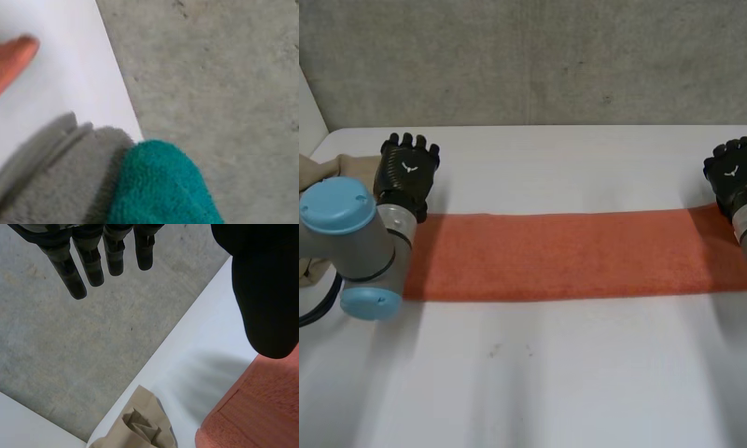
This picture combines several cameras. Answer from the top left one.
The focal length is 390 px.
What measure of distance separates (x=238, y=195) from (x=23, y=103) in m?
0.415

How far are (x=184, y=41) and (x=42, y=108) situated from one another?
0.943 ft

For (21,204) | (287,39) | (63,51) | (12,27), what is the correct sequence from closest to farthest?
(21,204) < (12,27) < (63,51) < (287,39)

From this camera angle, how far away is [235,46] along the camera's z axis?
52.3cm

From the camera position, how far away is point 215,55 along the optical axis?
0.531m

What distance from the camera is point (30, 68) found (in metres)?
0.285

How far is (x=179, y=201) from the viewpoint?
7.32 inches

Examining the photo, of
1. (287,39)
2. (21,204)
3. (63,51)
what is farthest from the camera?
(287,39)

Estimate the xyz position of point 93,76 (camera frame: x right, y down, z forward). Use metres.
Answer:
(-0.063, -0.041, 0.433)

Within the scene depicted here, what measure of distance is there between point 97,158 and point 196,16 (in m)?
0.334

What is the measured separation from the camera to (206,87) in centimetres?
54.7

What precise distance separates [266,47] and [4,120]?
383 mm

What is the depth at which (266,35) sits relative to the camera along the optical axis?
514 mm

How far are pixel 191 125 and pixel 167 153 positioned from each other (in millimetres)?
336

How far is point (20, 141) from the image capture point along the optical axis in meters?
0.248

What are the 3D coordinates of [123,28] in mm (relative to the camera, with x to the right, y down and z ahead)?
(-36, -116, 534)

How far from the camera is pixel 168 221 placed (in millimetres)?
169

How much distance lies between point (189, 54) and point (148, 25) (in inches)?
2.68

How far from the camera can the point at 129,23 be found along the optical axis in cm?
53.0

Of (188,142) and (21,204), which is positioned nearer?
(21,204)

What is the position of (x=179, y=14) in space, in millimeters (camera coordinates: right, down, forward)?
(40, -132, 518)

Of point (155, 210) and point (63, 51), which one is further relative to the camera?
point (63, 51)

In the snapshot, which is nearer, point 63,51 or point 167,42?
point 63,51
